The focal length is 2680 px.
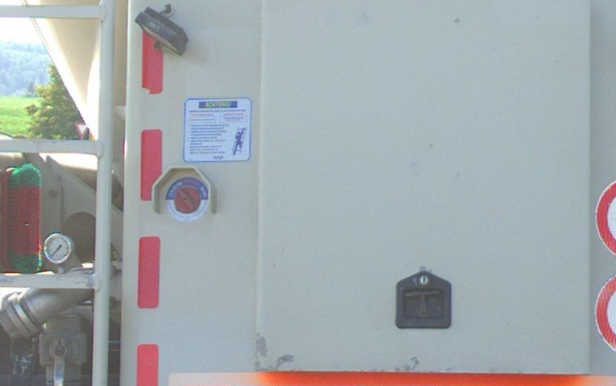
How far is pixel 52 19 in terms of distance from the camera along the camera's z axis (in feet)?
20.5

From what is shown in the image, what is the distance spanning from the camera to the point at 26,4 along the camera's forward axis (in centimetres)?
664

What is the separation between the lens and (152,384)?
6.00 metres

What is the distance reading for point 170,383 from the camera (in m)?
5.96

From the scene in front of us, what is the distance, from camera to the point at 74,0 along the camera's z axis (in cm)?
698
